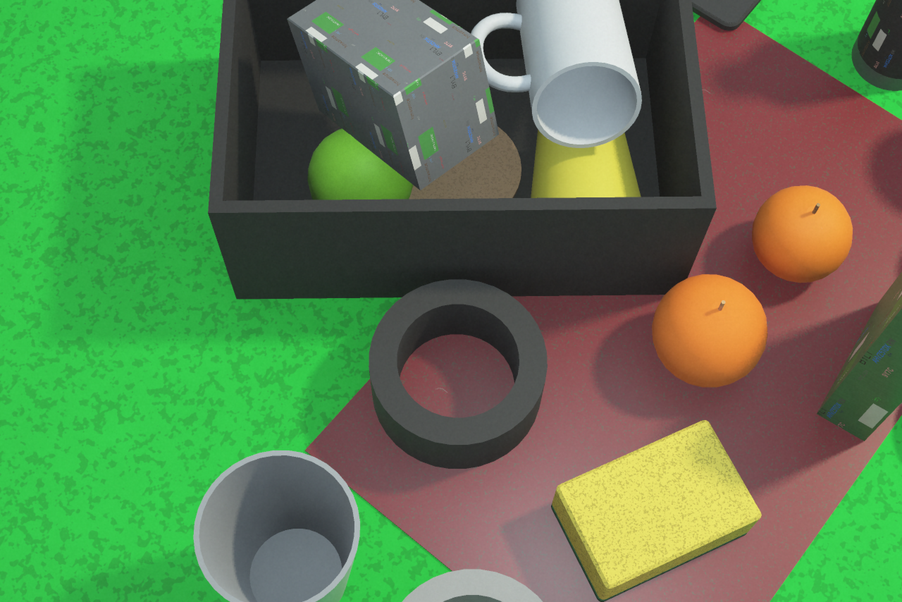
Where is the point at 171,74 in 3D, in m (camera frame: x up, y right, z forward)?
(0.166, -0.205, 0.931)

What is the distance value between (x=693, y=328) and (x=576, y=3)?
216 millimetres

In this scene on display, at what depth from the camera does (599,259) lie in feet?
2.656

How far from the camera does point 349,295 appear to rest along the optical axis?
85.1 centimetres

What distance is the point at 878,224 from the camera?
0.884m

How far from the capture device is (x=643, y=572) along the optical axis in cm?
74.0

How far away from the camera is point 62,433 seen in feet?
2.670

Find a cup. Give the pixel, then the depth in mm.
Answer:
[277, 530], 781 mm

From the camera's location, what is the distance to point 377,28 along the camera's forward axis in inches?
30.16

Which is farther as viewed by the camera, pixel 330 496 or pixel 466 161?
pixel 466 161

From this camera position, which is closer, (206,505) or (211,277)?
(206,505)

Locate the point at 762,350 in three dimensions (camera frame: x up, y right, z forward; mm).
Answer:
(-31, 196, 798)

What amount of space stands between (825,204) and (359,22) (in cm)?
32.2

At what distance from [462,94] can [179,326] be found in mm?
250

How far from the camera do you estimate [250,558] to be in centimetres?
77.2

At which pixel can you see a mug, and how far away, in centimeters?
[564, 46], 77.2 centimeters

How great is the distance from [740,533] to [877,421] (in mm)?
111

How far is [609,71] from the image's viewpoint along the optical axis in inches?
32.98

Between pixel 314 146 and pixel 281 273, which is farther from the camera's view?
pixel 314 146
